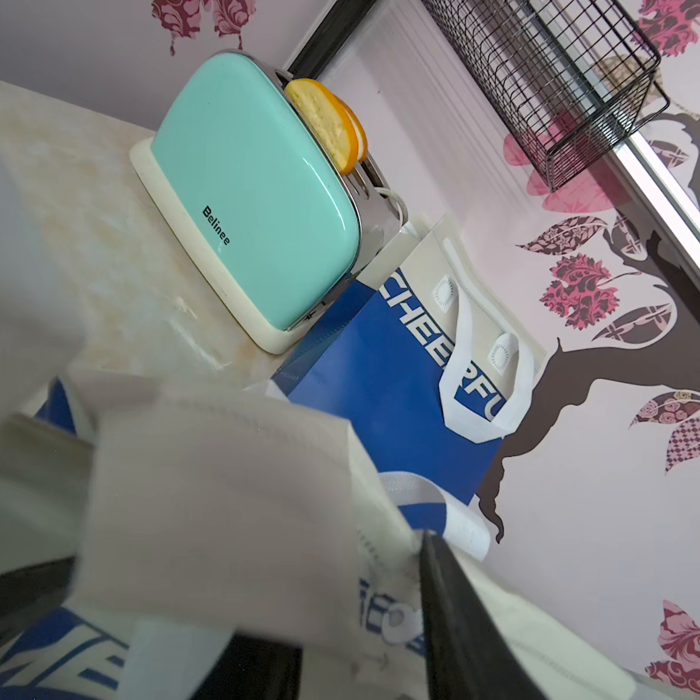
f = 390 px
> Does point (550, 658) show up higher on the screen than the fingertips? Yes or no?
no
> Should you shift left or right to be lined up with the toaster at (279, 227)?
left
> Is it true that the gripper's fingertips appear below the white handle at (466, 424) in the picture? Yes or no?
yes
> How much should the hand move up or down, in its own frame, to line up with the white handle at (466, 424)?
13.8 centimeters down
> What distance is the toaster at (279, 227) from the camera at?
39.9 centimeters
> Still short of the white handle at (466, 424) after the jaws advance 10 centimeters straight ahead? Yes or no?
yes
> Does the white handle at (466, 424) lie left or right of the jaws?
right
